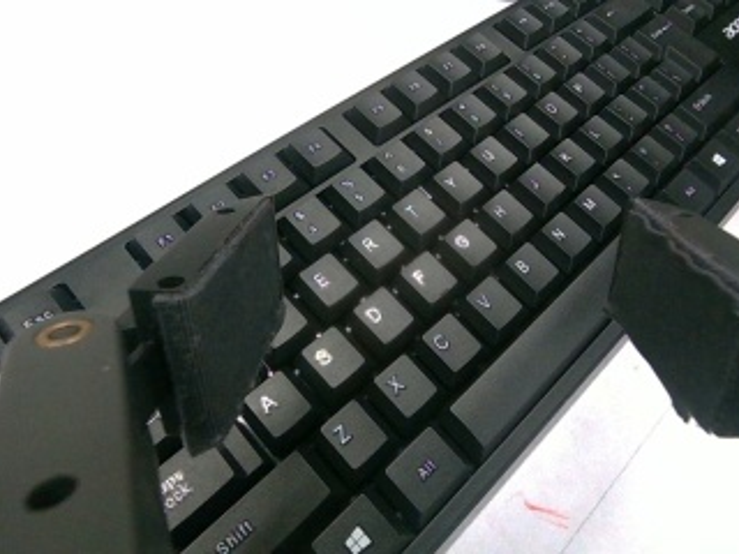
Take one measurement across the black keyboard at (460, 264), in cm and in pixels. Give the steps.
True size ≈ 13.0 cm
Edges: (359, 93), (550, 417)
Size in the image = √((550 − 359)² + (417 − 93)²) = 376 px
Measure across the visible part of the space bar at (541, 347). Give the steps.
True size ≈ 1.7 cm
Edges: (524, 330), (565, 371)
Size in the image = √((565 − 524)² + (371 − 330)²) = 58 px
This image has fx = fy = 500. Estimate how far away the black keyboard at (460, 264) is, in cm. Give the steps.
Depth = focal length × true size ÷ size in the image = 500 × 13.0 ÷ 376 = 17.3 cm
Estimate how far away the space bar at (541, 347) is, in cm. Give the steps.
Depth = focal length × true size ÷ size in the image = 500 × 1.7 ÷ 58 = 14.7 cm
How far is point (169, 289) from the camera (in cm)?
7.3
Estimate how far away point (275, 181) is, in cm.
16.2
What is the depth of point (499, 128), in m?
0.19
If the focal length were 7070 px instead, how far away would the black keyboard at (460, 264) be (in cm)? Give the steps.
Depth = focal length × true size ÷ size in the image = 7070 × 13.0 ÷ 376 = 244.4 cm
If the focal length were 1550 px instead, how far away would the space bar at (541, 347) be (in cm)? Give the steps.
Depth = focal length × true size ÷ size in the image = 1550 × 1.7 ÷ 58 = 45.4 cm
